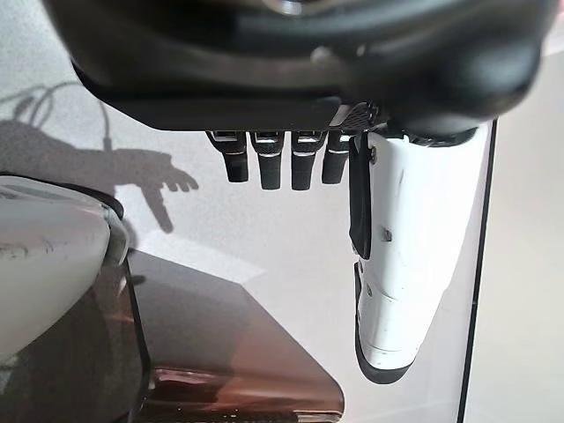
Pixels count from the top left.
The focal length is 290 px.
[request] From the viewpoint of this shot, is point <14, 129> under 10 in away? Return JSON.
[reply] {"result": false}
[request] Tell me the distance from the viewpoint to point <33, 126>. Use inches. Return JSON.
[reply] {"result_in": 19.0}
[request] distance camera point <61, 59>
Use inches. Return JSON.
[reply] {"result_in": 19.7}
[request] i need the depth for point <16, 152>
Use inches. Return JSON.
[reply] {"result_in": 18.5}
